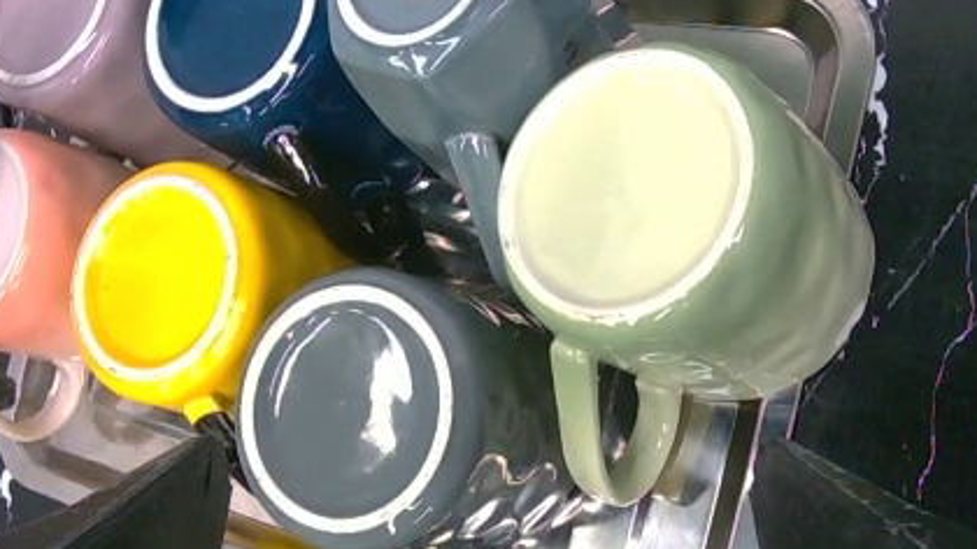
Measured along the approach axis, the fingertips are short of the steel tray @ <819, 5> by 20 cm.
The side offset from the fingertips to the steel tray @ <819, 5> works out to 11 cm right.
